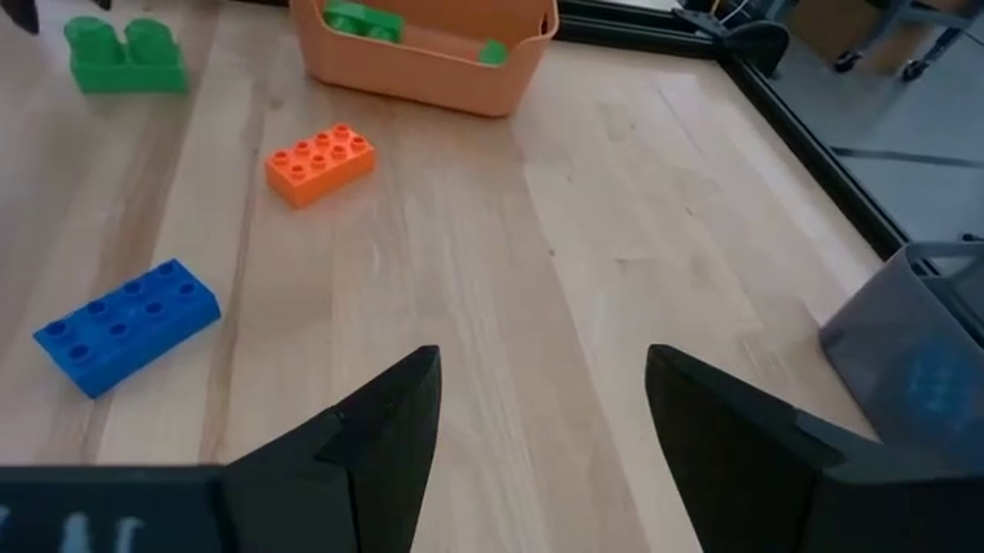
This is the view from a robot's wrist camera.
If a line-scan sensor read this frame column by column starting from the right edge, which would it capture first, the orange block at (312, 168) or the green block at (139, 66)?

the orange block

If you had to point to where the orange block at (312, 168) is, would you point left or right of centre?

left

